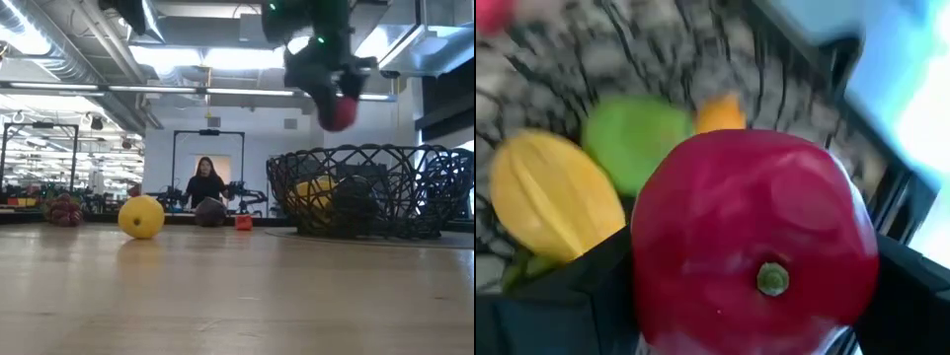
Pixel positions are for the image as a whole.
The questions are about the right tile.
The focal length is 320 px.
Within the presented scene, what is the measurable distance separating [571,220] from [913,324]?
18.4 cm

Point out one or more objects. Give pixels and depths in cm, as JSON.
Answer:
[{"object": "red apple", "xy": [752, 242], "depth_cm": 6.6}, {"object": "green apple", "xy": [634, 143], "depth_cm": 20.6}]

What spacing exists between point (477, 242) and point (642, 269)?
0.230 metres

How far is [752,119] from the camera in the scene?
0.320 metres

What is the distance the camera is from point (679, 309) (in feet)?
0.223

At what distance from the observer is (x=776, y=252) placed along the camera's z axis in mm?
66

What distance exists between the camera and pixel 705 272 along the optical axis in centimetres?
6.6

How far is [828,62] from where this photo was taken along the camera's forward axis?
35.2cm

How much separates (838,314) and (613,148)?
174 mm

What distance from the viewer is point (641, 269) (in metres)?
0.072

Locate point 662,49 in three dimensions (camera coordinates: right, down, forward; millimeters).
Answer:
(-45, -113, 281)

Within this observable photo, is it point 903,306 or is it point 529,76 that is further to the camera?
point 529,76

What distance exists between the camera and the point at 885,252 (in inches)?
2.99

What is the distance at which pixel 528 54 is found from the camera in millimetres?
239

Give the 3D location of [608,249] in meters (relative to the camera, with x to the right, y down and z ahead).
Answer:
(-0.025, 0.017, 0.076)

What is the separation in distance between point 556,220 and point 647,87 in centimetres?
14.1

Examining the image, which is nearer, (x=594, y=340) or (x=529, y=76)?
(x=594, y=340)
